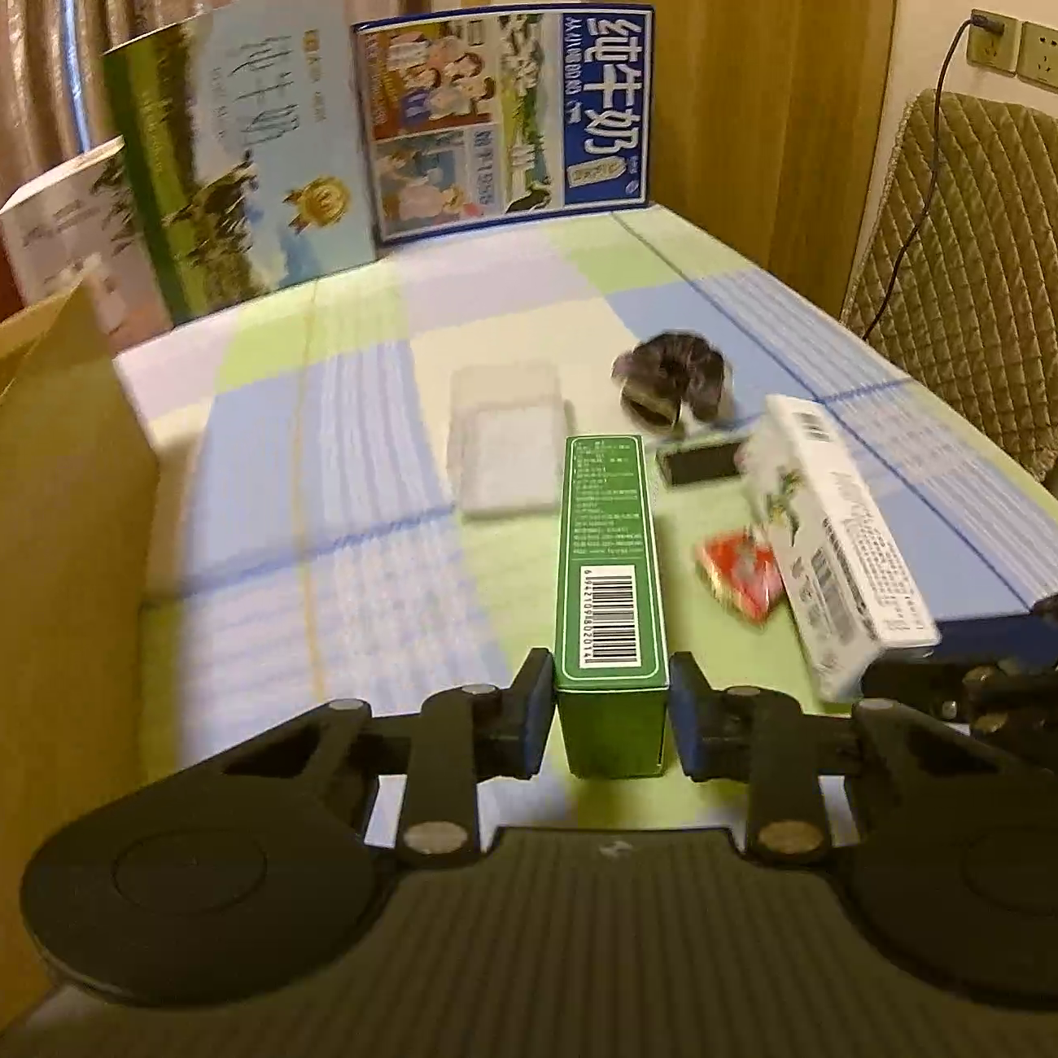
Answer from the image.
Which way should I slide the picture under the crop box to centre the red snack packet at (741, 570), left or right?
left
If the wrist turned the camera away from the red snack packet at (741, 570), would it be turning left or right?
left
